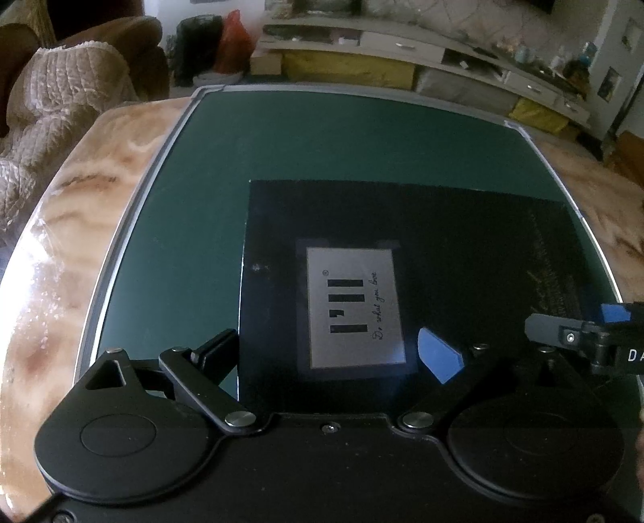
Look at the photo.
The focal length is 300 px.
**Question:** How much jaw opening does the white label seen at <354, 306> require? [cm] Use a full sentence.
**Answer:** The true width of the white label seen at <354, 306> is 4 cm.

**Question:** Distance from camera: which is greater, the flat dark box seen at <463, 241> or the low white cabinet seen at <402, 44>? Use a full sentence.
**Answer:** From the camera's viewpoint, the farther of the flat dark box seen at <463, 241> and the low white cabinet seen at <402, 44> is the low white cabinet.

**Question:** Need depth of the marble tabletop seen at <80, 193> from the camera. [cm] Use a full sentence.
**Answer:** The depth at the marble tabletop seen at <80, 193> is 26 cm.

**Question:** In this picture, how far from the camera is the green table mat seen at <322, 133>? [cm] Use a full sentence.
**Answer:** The photo places the green table mat seen at <322, 133> at a depth of 32 cm.

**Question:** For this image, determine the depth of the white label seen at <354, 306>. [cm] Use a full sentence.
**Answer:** The camera's distance to the white label seen at <354, 306> comes out to 14 cm.

